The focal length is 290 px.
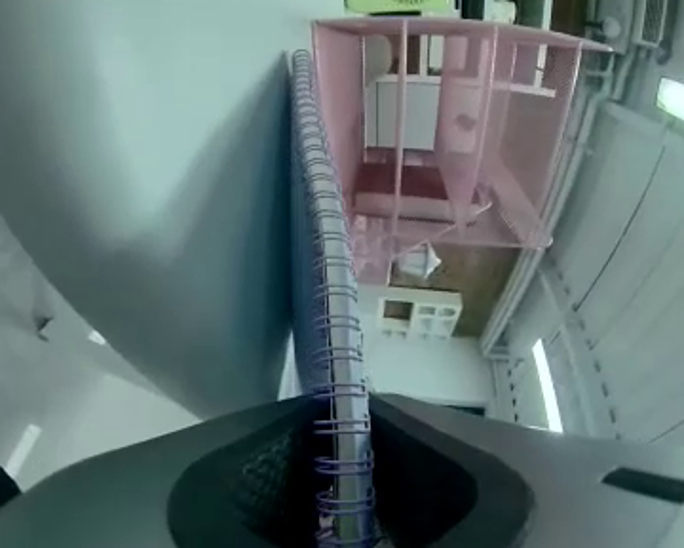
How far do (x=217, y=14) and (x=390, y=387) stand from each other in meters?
4.46

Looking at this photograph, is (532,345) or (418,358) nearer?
(532,345)

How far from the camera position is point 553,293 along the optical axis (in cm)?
271.1

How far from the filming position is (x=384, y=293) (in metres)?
3.91

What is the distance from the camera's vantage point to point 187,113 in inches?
3.67

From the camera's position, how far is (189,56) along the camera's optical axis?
0.08 metres

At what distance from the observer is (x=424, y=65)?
165.8cm

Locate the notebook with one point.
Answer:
[327,257]

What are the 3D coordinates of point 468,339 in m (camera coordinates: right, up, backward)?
(2.054, -1.091, -4.463)

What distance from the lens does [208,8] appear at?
8.5cm

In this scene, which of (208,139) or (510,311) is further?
(510,311)

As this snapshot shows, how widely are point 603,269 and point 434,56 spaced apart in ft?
7.75

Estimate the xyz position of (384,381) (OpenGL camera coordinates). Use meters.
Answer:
(0.633, -1.605, -4.163)

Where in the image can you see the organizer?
[437,122]

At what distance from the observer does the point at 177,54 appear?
79 mm

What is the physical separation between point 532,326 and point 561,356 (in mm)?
754

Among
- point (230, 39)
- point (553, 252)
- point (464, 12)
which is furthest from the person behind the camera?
point (553, 252)

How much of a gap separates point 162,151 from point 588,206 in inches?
136.16

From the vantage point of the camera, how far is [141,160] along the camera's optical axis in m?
0.08
